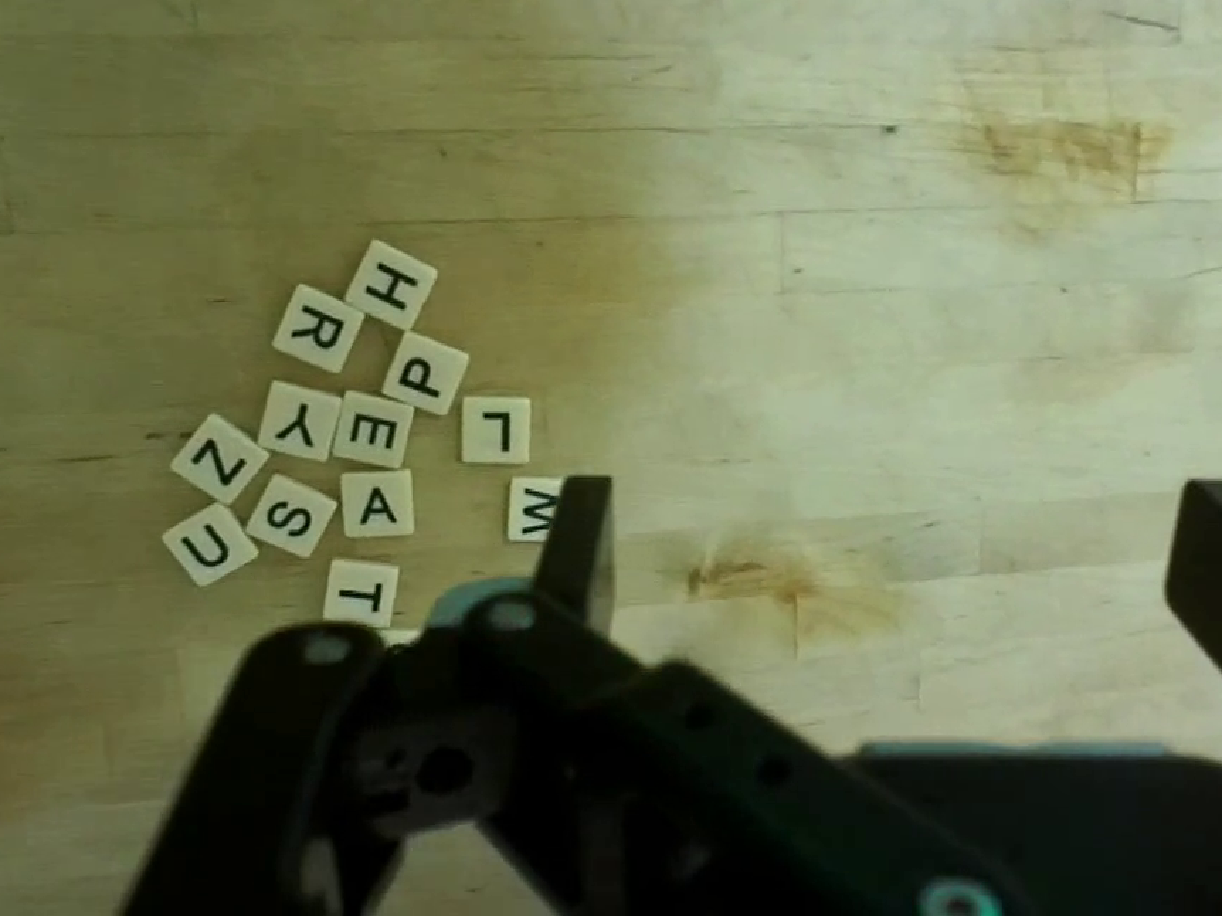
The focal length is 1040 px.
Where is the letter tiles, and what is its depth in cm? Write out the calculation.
Position in the image: (374, 431)
Endpoints: (338, 422), (407, 437)
Size in the image = √((407 − 338)² + (437 − 422)²) = 71 px
Physical size ≈ 1.9 cm
Depth = focal length × physical size / size in the image = 1040 × 1.9 / 71 = 27.8 cm
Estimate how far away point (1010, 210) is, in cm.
30.8
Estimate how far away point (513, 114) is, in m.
0.278
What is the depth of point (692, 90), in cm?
28.4
